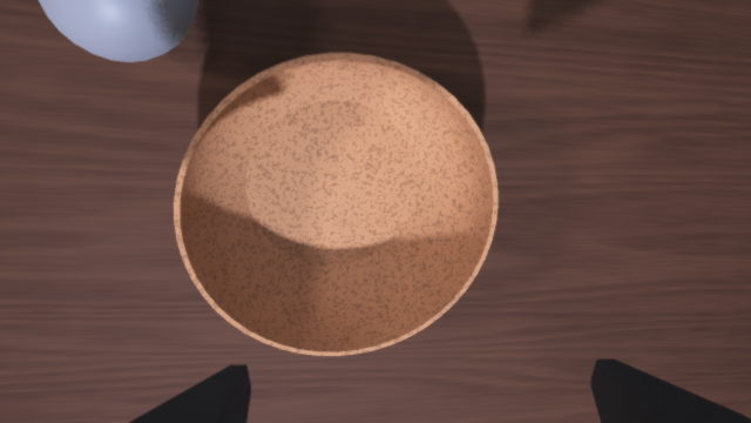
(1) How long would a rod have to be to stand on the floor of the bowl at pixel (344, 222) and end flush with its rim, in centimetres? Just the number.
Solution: 3.3
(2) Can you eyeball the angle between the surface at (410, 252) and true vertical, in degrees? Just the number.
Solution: 46
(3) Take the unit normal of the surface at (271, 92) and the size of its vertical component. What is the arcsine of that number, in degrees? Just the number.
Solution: 38
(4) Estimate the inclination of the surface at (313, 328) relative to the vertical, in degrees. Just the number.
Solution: 12
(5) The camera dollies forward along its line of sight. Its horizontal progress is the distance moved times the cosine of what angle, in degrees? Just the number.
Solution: 66
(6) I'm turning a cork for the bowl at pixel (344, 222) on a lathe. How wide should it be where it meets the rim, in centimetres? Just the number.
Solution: 9.6
